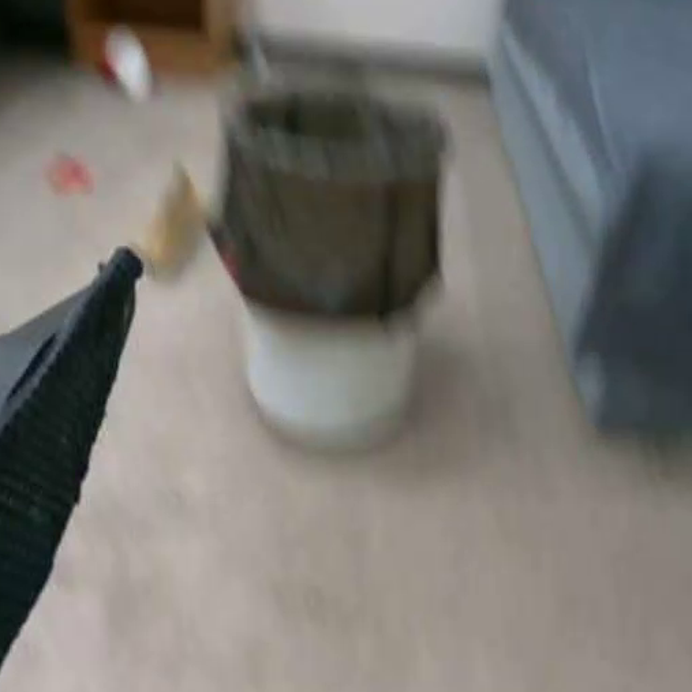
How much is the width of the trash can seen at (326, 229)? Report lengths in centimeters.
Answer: Close to 22.1 centimeters.
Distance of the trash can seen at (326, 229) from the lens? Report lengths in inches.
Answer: Close to 24.8 inches.
